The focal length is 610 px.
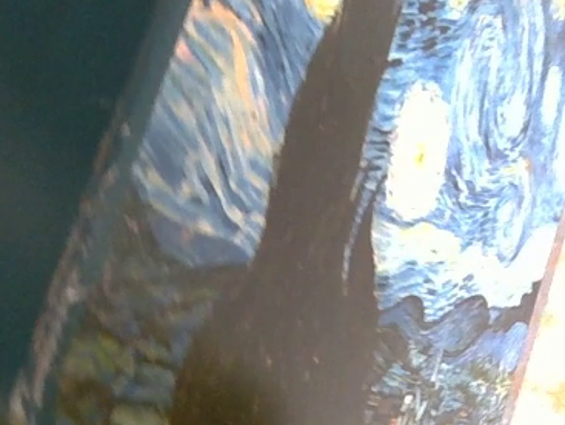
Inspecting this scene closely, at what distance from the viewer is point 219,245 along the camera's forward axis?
0.216ft

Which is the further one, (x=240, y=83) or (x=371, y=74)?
(x=371, y=74)

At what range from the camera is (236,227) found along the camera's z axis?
0.068 metres

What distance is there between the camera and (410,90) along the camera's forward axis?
9.8 cm

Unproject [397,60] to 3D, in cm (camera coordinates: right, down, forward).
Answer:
(1.7, -2.2, 9.3)

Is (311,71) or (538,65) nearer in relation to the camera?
(311,71)

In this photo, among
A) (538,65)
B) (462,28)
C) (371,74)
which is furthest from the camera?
(538,65)

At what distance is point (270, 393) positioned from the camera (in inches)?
3.08

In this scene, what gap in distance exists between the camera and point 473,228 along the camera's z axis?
13.3 centimetres

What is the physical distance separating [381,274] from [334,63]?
1.47 inches

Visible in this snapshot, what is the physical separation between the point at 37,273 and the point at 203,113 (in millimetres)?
23

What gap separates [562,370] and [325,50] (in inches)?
25.34

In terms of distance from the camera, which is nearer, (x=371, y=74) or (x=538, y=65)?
(x=371, y=74)

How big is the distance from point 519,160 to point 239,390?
105mm

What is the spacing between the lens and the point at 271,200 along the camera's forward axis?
73 millimetres

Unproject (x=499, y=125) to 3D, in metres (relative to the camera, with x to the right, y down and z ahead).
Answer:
(0.046, -0.018, 0.135)

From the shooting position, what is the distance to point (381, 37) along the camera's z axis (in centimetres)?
8.8

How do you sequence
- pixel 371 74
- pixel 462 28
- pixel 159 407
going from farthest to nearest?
pixel 462 28 > pixel 371 74 > pixel 159 407

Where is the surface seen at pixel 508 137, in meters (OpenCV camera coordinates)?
(0.050, -0.016, 0.141)

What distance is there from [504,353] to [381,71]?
0.114 meters

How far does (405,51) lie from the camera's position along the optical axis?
0.311 ft

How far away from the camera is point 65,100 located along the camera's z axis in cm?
5.7
